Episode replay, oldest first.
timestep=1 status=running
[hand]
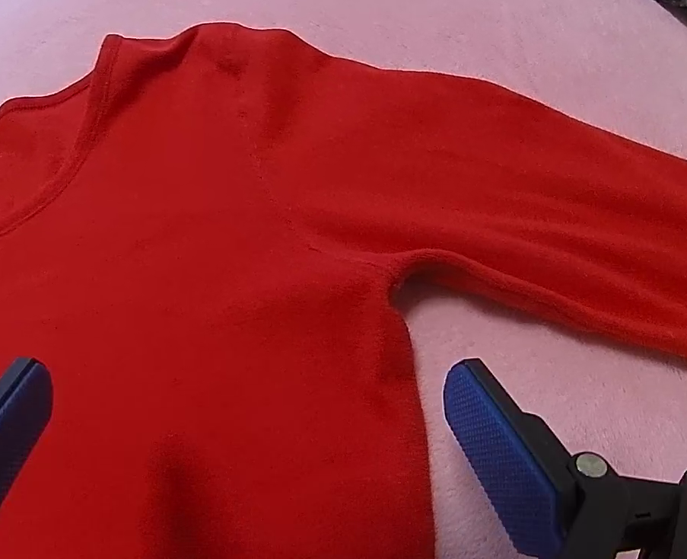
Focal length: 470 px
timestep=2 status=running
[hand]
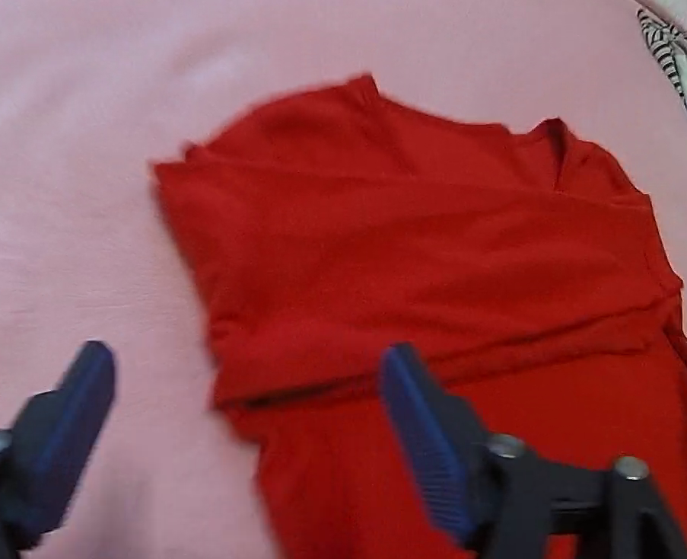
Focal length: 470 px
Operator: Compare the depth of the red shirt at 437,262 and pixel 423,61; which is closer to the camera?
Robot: red shirt at 437,262
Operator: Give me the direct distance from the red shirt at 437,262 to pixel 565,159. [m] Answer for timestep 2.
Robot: 0.189
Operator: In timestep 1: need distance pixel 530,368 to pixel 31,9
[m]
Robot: 0.446
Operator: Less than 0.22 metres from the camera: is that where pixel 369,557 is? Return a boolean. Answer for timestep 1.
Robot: true
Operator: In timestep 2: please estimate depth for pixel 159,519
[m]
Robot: 0.170
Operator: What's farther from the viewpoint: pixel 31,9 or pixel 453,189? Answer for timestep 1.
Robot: pixel 31,9
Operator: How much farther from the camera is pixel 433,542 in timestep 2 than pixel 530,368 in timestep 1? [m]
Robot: 0.034
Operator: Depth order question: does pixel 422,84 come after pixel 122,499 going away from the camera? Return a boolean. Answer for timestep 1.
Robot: true
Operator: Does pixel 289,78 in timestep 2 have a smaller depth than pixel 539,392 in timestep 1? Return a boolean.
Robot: false
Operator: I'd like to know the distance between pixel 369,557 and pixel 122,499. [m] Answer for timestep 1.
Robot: 0.091
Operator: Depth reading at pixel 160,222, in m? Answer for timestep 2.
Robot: 0.236
